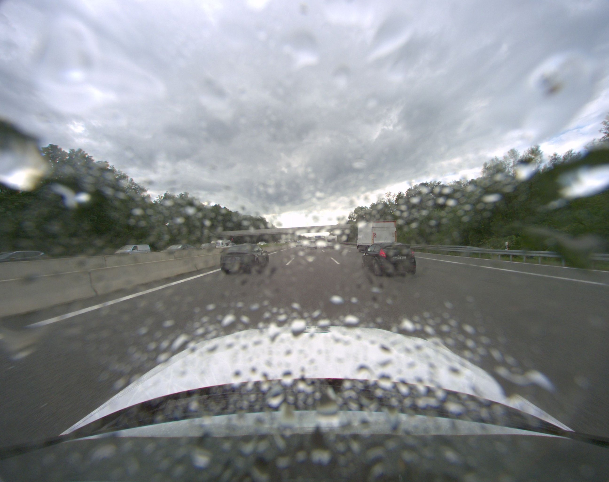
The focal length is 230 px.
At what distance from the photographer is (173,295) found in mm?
6629

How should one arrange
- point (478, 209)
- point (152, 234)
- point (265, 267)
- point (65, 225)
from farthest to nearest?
point (152, 234)
point (65, 225)
point (478, 209)
point (265, 267)

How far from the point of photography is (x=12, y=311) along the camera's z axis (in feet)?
16.0

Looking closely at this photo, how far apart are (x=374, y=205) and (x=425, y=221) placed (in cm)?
1473

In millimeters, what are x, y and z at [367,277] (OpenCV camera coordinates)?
(2399, 1526, 9277)

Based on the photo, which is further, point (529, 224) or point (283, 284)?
point (529, 224)

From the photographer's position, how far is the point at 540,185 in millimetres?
18424

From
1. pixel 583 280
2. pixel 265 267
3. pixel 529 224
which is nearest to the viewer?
pixel 583 280

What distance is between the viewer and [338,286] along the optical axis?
7602mm

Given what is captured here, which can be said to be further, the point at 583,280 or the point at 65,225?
the point at 65,225

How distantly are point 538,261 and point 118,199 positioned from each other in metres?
73.4

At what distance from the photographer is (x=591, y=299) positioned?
552cm

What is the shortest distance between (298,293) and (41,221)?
162 ft

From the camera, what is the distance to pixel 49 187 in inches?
1431

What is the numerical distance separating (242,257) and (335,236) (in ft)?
112

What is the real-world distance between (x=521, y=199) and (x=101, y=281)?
2745 cm

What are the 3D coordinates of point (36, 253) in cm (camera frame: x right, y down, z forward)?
(-4497, 219, 3759)

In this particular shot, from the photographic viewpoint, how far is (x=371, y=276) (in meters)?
9.42

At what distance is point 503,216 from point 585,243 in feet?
28.2

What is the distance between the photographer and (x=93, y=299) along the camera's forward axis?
6.37 metres

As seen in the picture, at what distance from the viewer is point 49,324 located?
456 centimetres

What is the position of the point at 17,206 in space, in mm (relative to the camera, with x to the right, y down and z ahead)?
(-44363, -4947, 34721)

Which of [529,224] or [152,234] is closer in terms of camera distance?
[529,224]
